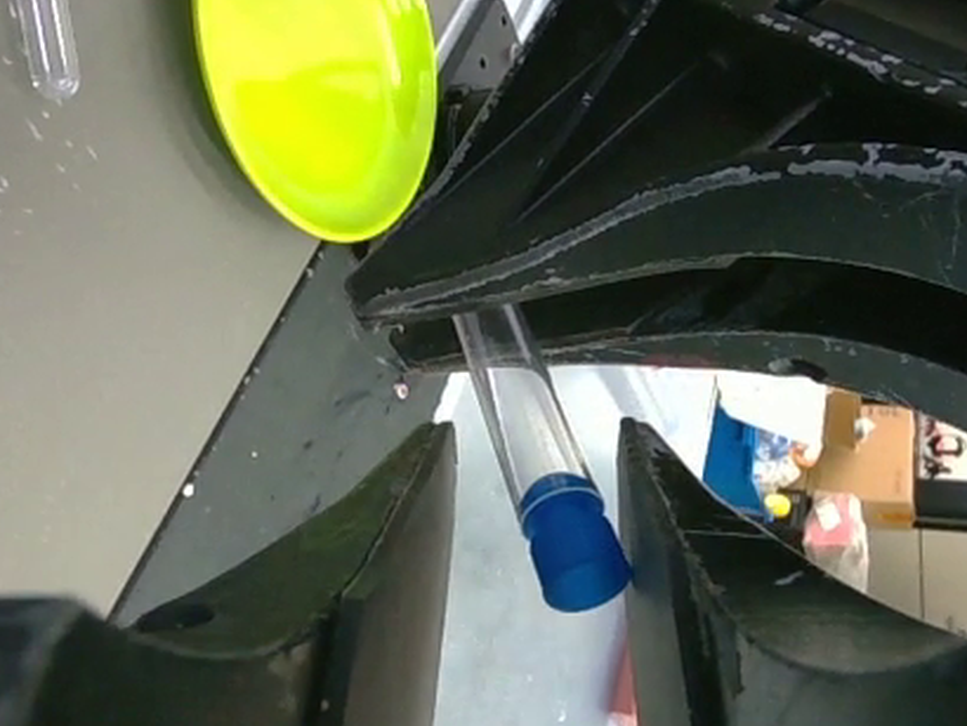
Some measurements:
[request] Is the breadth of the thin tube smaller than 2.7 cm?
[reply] Yes.
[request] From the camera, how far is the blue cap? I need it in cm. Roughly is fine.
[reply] 12
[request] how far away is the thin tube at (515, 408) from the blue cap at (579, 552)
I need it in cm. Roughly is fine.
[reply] 3
